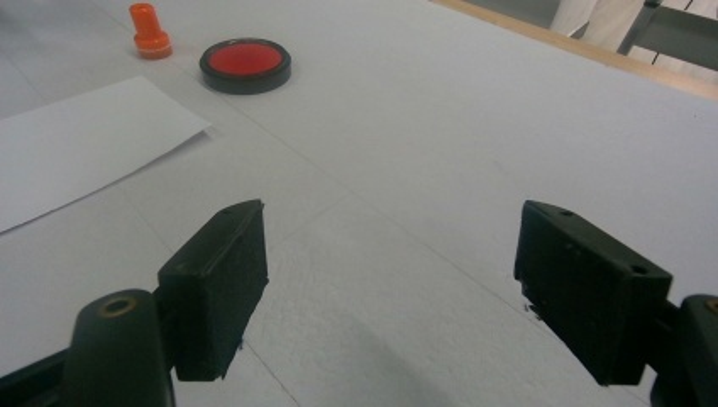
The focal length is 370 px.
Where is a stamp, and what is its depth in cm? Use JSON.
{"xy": [149, 31], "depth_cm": 28.7}
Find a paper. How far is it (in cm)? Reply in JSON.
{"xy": [80, 143], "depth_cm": 22.2}
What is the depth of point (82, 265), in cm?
16.5
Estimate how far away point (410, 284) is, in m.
0.168
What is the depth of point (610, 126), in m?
0.269
